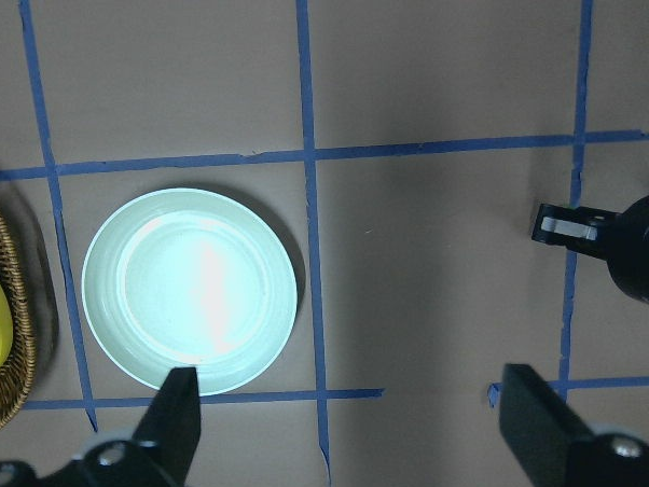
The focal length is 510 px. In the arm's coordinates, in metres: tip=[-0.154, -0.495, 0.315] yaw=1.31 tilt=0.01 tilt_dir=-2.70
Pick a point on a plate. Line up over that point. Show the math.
Plate: at (188, 277)
Where the gripper would land: (335, 232)
Gap right in the image ≈ -0.138 m
Gap up in the image ≈ -0.040 m
Image right, in the arm's axes = (cos(yaw), sin(yaw)) = (cos(1.31), sin(1.31)) = (0.258, 0.966)
Image up, in the arm's axes = (-sin(yaw), cos(yaw)) = (-0.966, 0.258)
Move = gap right × image right + gap up × image up = -0.138 × (0.258, 0.966) + (-0.040) × (-0.966, 0.258) = (0.003, -0.144) m
New position = tip + move = (-0.154, -0.495) + (0.003, -0.144) = (-0.151, -0.639) m
Distance to move = √(0.003² + (-0.144)²) = 0.144 m
Lined up before the move (within 0.02 m)? 0.144 ≥ 0.02, so no
